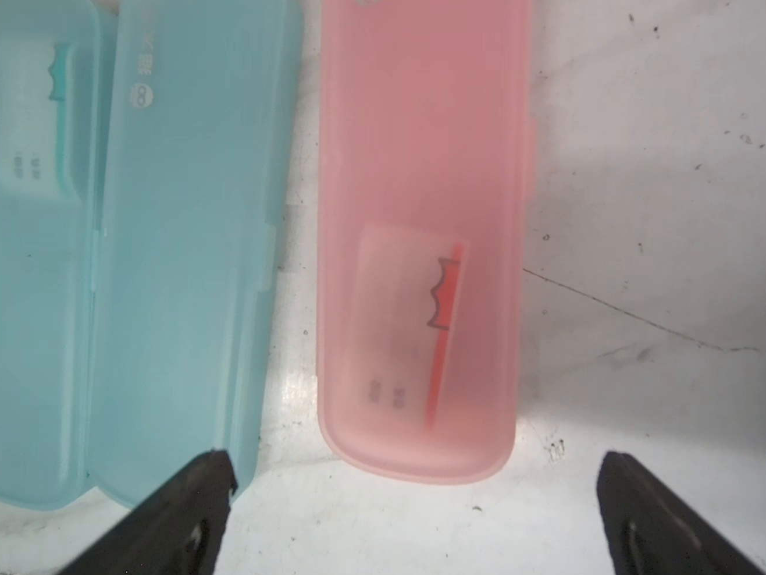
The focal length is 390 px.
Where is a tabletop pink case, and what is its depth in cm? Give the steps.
Position in the image: (427, 167)
Endpoints: (320, 190), (527, 193)
Size in the image = sqrt((527 - 320)^2 + (193 - 190)^2) = 207 px
Real size: about 7.6 cm
Depth = focal length * real size / size in the image = 390 * 7.6 / 207 = 14.3 cm
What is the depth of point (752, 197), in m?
0.133
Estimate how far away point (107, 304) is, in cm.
16.6
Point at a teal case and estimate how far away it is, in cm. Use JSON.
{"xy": [210, 14], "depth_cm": 15.5}
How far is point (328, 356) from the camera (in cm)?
14.6
